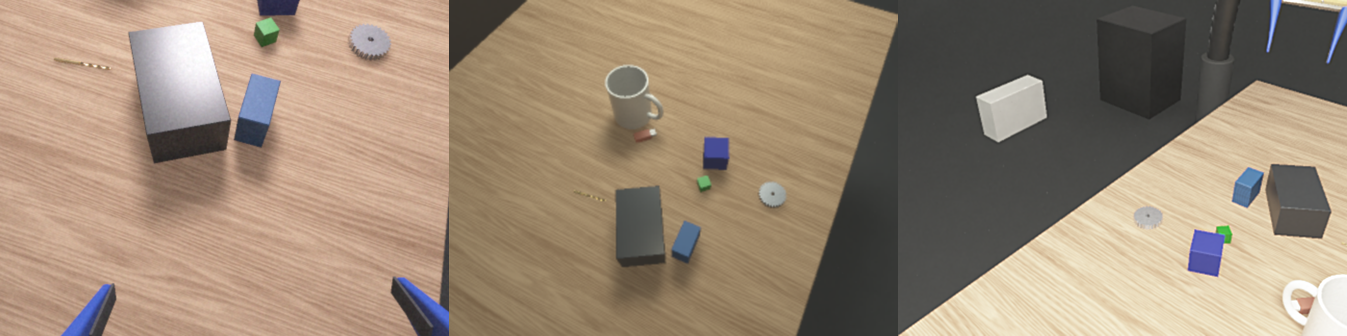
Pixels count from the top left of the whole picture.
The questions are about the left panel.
> What's the distance between the gear at pixel x=369, y=42 and pixel x=62, y=307? Use cm. Reply in plain English.
It comes to 41.9 centimetres.
> Which is at a greater distance from the camera, the box at pixel x=179, y=92 or the gear at pixel x=369, y=42? Reply in plain English.
The gear sits farther back.
> Not the pixel distance, the real one: how far is the block at pixel x=256, y=111 from pixel x=331, y=104? Use cm. Reply in plain English.
10.9 centimetres or so.
> what is distance between the box at pixel x=179, y=92 and pixel x=266, y=261
Use cm. Reply in plain English.
16.8 centimetres
> Work out how far the block at pixel x=256, y=111 is from the camera's viewpoint. Use cm. Reply in plain English.
Somewhere near 33.1 centimetres.
> Could you check if pixel x=314, y=44 is closer to the camera than 30 centimetres?
no
> What's the depth to pixel x=266, y=261? Use cm. Reply in plain English.
Its depth is about 32.3 centimetres.
> Has pixel x=159, y=270 got more than 50 centimetres of space between it and the camera?
no
